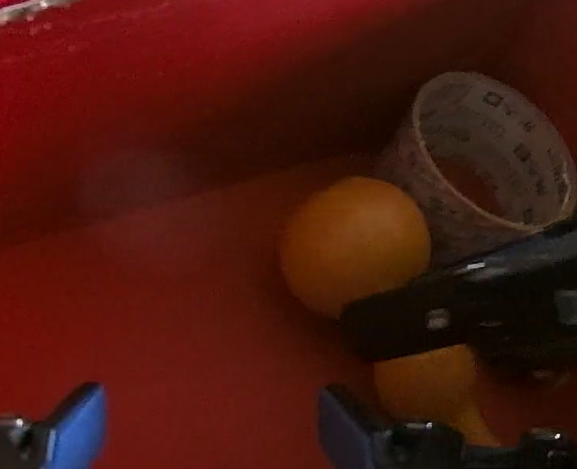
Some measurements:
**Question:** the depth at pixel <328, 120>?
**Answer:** about 25.3 centimeters

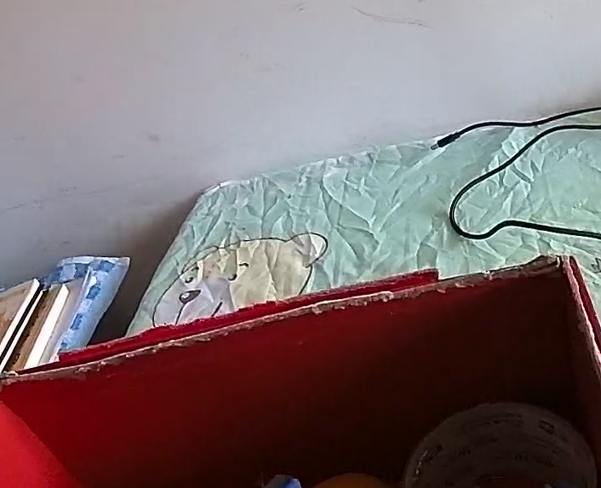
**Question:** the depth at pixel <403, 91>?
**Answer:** about 61.7 centimeters

